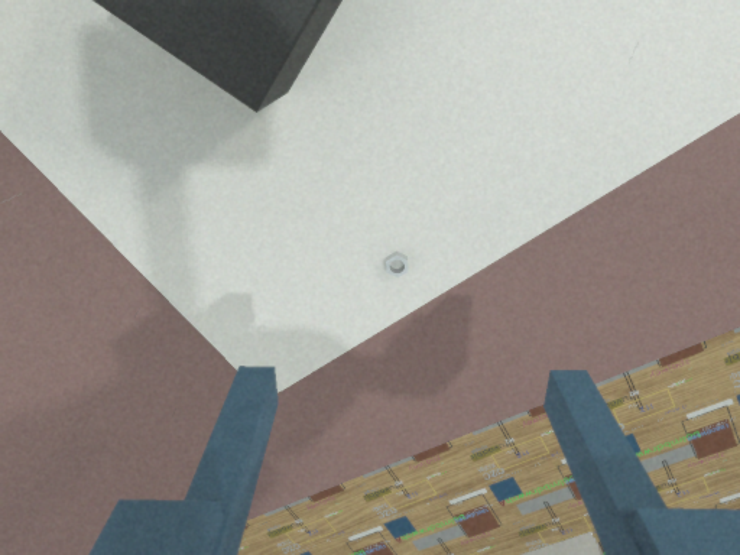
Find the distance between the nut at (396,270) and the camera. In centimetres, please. Roughly 23.7 centimetres.
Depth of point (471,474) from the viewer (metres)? Roughly 1.275 metres.
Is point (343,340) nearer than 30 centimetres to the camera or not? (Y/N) Y.
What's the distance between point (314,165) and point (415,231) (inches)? Roughly 2.1 inches.
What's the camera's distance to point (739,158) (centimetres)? Roughly 21.4 centimetres.
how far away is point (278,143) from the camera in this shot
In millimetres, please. Roughly 217 millimetres.
